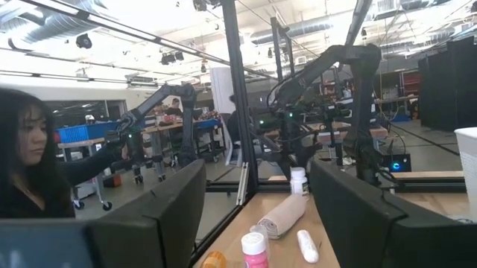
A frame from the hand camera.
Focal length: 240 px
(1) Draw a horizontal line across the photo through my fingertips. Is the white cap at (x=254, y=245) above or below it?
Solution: below
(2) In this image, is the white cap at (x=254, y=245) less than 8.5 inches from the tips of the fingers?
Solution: no
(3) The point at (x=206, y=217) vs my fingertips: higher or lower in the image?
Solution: lower
